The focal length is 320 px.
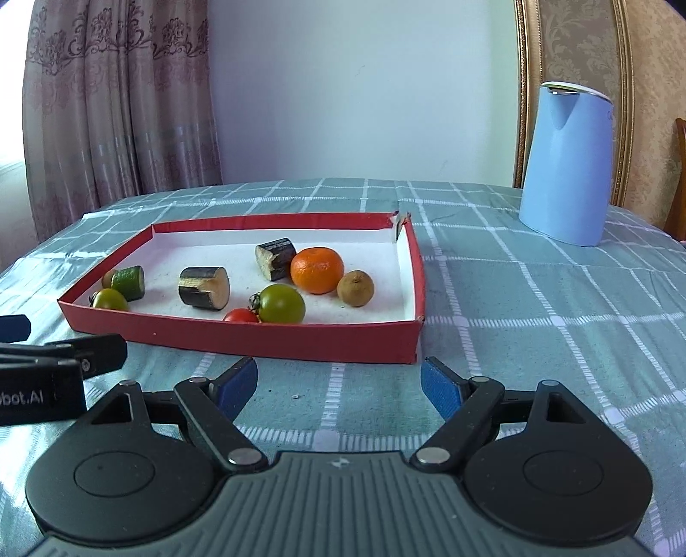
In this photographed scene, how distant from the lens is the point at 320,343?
0.634ft

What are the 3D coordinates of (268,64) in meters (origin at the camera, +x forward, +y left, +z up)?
(1.032, 0.286, 0.882)

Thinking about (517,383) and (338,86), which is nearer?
(517,383)

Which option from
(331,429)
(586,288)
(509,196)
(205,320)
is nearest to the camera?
(331,429)

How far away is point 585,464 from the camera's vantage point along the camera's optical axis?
43 mm

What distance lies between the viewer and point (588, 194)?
1.099ft

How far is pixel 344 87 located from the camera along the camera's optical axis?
100.3cm

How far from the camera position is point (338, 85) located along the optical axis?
1.01 meters

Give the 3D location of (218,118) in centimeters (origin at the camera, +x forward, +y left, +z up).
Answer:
(121.8, 54.3, 74.8)

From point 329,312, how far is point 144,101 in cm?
113.2

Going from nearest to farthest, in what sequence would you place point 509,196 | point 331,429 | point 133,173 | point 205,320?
point 331,429
point 205,320
point 509,196
point 133,173

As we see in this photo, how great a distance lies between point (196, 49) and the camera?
102.0cm

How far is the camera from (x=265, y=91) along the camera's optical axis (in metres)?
1.09

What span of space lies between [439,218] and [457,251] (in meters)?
0.11

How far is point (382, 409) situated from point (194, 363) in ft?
0.43

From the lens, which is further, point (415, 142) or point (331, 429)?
point (415, 142)

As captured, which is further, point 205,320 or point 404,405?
point 205,320

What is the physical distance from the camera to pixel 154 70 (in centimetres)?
89.7

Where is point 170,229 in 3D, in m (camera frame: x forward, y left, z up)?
(0.370, 0.220, 0.073)

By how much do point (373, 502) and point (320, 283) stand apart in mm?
222

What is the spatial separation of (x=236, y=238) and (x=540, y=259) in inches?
14.24

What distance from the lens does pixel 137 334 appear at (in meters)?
0.21

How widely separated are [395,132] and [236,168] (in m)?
0.72
